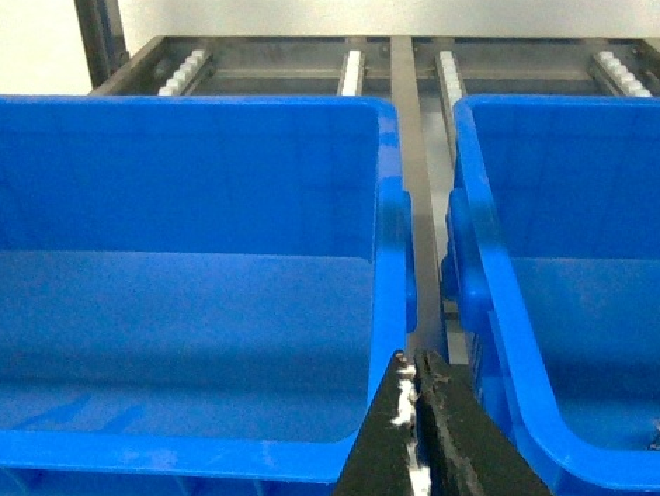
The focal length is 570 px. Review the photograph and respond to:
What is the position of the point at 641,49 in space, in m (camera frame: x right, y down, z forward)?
(0.552, -0.353, 0.974)

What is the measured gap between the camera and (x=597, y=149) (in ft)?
1.453

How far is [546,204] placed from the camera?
18.85 inches

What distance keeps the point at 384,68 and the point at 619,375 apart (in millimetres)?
735

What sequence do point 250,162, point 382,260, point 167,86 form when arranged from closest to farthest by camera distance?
point 382,260 < point 250,162 < point 167,86

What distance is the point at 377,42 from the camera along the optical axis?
1015 mm

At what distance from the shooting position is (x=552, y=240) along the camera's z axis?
0.503 m

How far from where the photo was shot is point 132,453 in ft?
0.656

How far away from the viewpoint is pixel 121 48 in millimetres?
929

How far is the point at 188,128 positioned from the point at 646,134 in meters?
0.363

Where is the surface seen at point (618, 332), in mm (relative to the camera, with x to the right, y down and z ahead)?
(237, 70, 452)

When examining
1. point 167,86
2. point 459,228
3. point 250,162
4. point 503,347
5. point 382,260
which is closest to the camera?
point 503,347

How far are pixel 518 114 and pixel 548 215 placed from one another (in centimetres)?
10.4

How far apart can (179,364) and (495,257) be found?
276 millimetres

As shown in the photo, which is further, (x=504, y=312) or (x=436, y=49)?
(x=436, y=49)

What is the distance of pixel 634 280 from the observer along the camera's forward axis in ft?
1.619

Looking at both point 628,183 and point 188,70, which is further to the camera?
point 188,70

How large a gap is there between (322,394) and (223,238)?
0.183 metres

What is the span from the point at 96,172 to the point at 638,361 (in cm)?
47.1

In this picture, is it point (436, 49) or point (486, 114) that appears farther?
point (436, 49)

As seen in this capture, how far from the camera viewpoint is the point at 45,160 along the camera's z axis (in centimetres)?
49.5

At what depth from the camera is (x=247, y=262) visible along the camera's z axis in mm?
529

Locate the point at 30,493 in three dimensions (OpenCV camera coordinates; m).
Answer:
(-0.111, 0.092, 0.218)
